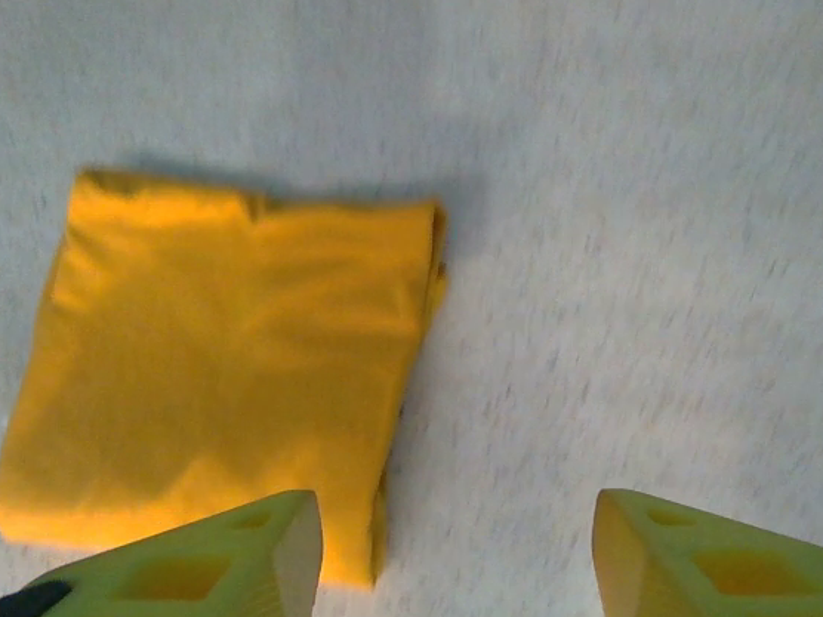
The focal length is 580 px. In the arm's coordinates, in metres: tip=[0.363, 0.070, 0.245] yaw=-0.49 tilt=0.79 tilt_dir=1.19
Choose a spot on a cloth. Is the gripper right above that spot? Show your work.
Cloth: at (230, 335)
Spot straight below the gripper: (505, 507)
Offset right in the picture ~ -0.154 m
Offset up in the picture ~ 0.096 m
Picture right, in the arm's axes = (cos(yaw), sin(yaw)) = (cos(-0.49), sin(-0.49)) = (0.882, -0.471)
Picture up, in the arm's axes = (-sin(yaw), cos(yaw)) = (0.471, 0.882)
Move = offset right * picture right + offset up * picture up = -0.154 * (0.882, -0.471) + 0.096 * (0.471, 0.882) = (-0.091, 0.157) m
New position = tip + move = (0.363, 0.070) + (-0.091, 0.157) = (0.272, 0.227) m
Distance to move = sqrt((-0.091)**2 + 0.157**2) = 0.181 m
Lined up (within 0.02 m)? 0.181 >= 0.02, so no
